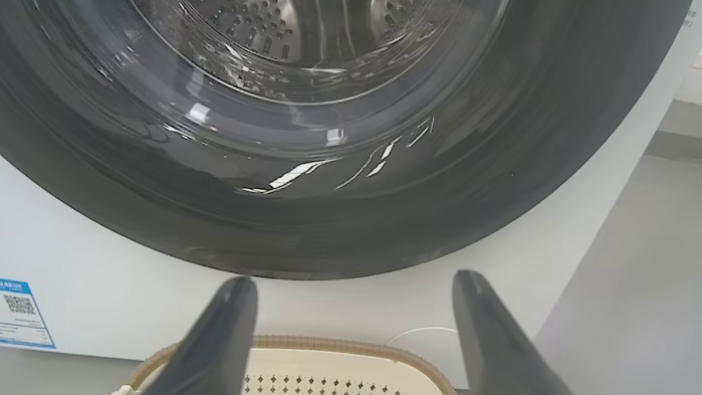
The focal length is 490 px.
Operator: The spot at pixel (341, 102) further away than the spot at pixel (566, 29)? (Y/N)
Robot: Y
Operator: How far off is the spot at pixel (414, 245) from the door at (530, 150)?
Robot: ~10.6 cm
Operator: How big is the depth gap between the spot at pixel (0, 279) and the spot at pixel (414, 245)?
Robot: ~10.1 cm
